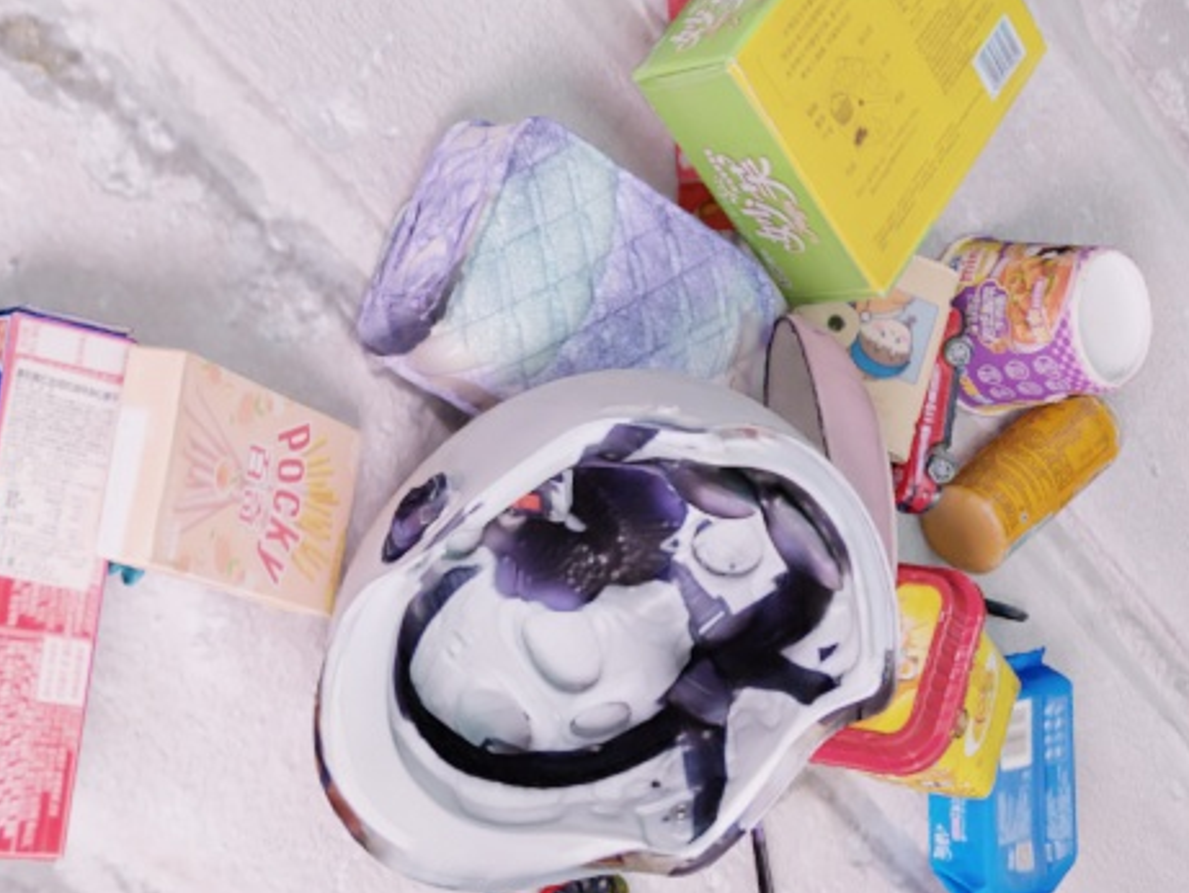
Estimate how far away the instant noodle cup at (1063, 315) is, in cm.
138.5
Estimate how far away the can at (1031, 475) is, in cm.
140.2
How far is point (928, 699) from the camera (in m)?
1.224
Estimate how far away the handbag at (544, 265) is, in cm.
111.8
